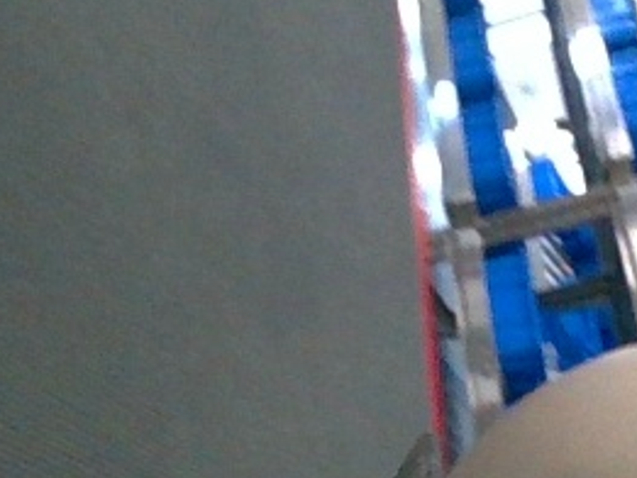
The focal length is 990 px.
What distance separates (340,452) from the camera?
481 mm

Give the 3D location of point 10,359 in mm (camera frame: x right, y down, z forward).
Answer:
(-82, 33, 279)

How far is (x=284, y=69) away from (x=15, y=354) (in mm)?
313

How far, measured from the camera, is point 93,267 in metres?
0.329

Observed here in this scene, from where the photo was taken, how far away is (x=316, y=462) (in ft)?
1.482

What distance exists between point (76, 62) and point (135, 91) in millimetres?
38

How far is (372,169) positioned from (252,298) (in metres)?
0.254

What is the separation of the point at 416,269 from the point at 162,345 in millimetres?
374

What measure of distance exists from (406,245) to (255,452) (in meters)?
0.320

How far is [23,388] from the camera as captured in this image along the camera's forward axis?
0.279 metres

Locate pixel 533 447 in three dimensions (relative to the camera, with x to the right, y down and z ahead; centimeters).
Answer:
(2.0, 2.0, 9.1)

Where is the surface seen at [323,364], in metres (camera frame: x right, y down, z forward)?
(0.003, 0.063, 0.495)

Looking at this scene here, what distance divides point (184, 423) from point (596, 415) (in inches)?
10.98

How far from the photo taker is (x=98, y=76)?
36.7 cm

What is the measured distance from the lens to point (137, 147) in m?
0.380

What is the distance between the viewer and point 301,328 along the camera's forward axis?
1.576 ft

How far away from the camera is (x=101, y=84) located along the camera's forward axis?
367 mm

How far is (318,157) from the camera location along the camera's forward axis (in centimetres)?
57.5
